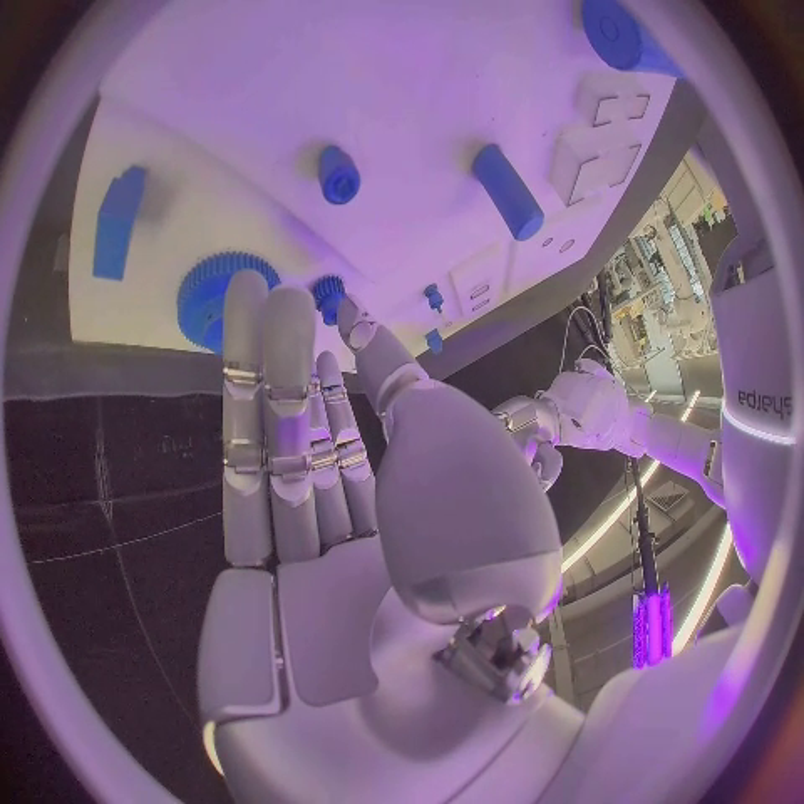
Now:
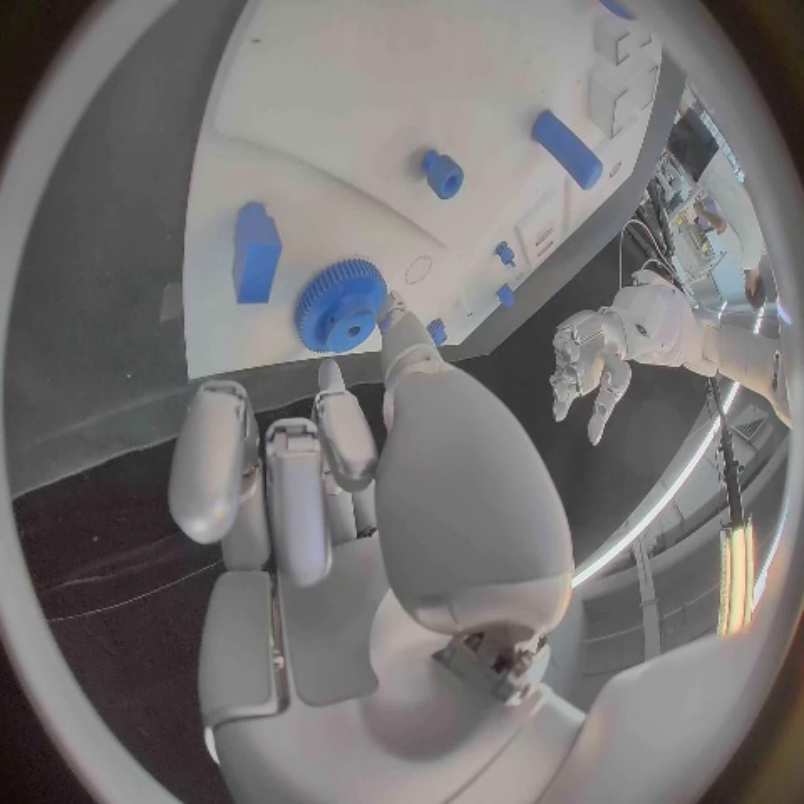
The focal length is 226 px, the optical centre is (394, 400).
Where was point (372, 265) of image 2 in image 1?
[268, 265]
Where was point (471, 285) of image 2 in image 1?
[392, 321]
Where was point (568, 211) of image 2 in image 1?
[510, 274]
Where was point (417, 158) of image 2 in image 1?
[315, 155]
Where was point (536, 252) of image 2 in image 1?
[471, 305]
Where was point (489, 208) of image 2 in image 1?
[412, 239]
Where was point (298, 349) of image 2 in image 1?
[179, 338]
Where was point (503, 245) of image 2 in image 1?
[433, 288]
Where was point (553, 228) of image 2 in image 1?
[491, 286]
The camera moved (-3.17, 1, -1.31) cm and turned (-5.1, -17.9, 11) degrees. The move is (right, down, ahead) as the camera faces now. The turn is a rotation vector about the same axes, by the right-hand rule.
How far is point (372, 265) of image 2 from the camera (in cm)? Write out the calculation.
Same point in image 1: (268, 265)
Lens distortion: too large to triangulate
Depth ≈ 12.7 cm
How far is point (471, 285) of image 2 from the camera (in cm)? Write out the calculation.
Same point in image 1: (392, 321)
Lens distortion: too large to triangulate
Depth ≈ 23.0 cm
